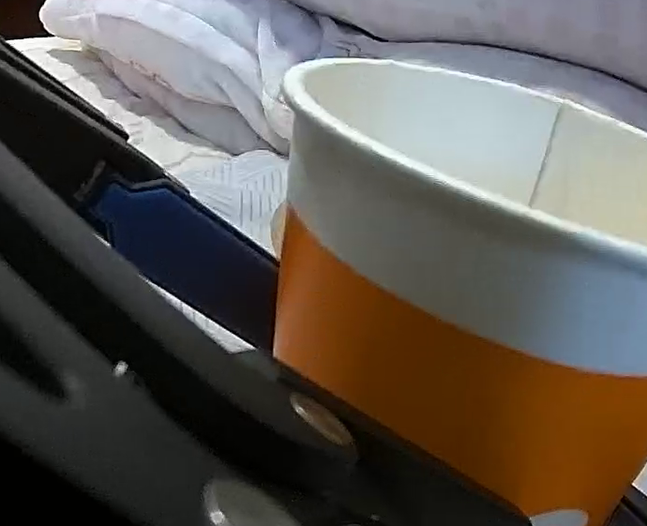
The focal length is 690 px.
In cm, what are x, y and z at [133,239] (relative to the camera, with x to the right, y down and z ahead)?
(-3.7, -0.5, 13.3)

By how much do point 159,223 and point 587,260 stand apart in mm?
89

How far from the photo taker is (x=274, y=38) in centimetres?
47.7

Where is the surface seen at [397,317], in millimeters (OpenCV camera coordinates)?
(8, 6, 78)

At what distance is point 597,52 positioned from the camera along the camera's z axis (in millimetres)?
345

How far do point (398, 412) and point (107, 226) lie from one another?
74mm

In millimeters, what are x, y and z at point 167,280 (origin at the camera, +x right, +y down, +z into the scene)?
(-31, 3, 137)

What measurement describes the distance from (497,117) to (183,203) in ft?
0.211

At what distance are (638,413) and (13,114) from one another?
0.108 m

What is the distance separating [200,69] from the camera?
49.8 centimetres

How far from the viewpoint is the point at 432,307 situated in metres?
0.075

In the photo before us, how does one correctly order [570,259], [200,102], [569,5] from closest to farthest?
[570,259] < [569,5] < [200,102]

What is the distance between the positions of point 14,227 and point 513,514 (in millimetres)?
64

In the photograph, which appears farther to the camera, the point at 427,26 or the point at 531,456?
the point at 427,26

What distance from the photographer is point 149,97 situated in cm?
57.6

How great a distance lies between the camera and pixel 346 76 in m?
0.123

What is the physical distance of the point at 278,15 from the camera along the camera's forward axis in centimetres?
48.6

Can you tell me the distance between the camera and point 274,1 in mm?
494

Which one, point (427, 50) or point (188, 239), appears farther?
point (427, 50)

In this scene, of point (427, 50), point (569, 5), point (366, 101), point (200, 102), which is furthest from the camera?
point (200, 102)

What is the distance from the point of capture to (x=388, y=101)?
130mm

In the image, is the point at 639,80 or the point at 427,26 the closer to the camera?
the point at 639,80
